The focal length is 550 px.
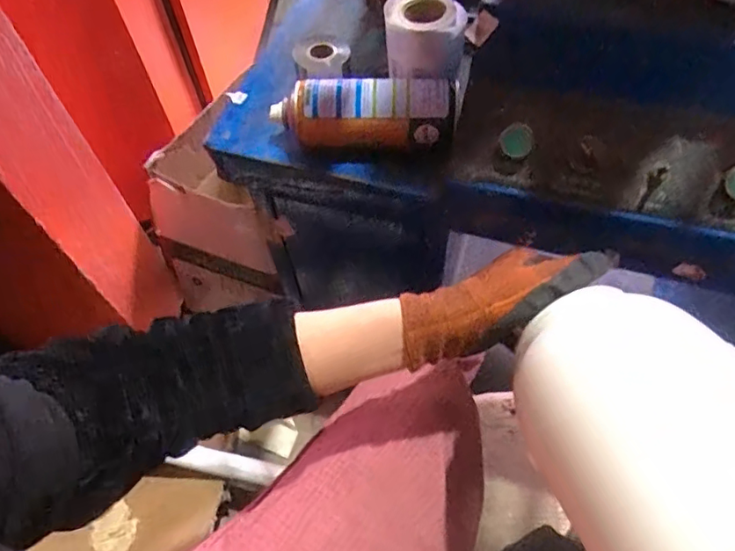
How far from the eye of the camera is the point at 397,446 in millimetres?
453

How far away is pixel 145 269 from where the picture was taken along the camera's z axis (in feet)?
3.194

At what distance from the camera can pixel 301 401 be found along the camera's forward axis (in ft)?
1.222

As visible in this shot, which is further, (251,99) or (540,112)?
(251,99)

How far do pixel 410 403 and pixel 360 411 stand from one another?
1.76 inches

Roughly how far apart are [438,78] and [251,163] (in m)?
0.207

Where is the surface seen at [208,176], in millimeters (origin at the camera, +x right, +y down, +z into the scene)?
(-300, -188, 1042)

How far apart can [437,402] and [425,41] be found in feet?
1.093

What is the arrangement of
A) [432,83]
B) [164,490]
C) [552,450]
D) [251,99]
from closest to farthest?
[552,450], [432,83], [251,99], [164,490]

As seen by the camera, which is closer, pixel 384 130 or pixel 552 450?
pixel 552 450

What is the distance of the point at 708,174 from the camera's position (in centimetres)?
44.6

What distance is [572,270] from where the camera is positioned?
35.1 cm

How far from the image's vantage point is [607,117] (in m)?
0.450

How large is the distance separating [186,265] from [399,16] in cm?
62.5

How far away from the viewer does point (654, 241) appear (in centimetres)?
48.3

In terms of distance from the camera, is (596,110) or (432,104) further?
(432,104)

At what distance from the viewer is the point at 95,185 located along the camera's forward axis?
2.639ft

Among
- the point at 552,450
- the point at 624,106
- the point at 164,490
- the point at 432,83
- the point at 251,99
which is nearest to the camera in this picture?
the point at 552,450

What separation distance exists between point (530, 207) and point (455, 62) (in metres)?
0.151

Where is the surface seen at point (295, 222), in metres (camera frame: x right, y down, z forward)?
(-0.086, -0.063, 0.662)

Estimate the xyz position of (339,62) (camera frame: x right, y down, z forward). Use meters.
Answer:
(-0.030, -0.231, 0.596)

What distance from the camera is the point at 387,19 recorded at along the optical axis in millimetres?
533

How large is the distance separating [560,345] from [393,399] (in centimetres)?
18.8
